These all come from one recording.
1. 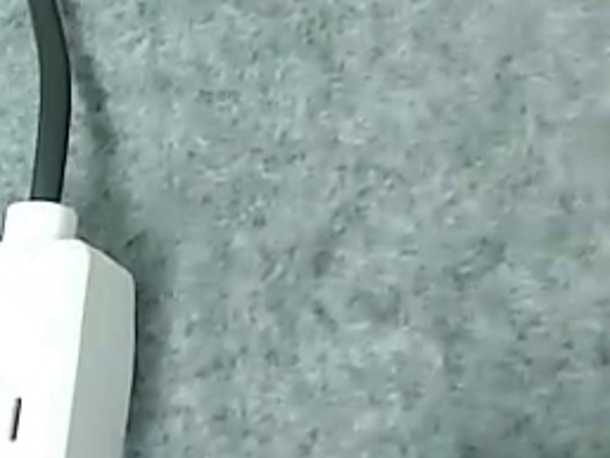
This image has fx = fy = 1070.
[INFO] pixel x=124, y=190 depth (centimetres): 19.6
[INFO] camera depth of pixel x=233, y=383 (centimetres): 17.5
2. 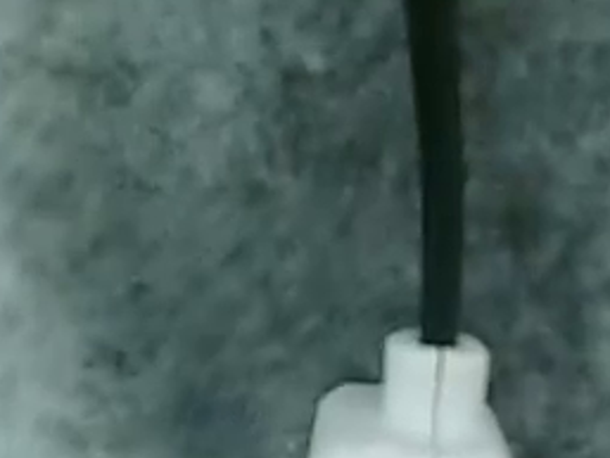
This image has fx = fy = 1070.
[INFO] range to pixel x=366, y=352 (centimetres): 10.9
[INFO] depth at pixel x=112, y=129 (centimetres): 10.2
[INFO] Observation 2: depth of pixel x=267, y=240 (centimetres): 10.6
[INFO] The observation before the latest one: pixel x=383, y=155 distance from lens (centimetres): 17.7
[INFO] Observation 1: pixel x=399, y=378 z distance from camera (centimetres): 16.3
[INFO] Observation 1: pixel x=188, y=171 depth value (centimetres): 19.2
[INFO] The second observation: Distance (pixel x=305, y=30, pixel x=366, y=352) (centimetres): 3.2
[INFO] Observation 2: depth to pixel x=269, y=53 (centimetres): 10.0
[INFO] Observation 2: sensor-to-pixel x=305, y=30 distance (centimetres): 9.9
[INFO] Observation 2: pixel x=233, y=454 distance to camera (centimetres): 11.3
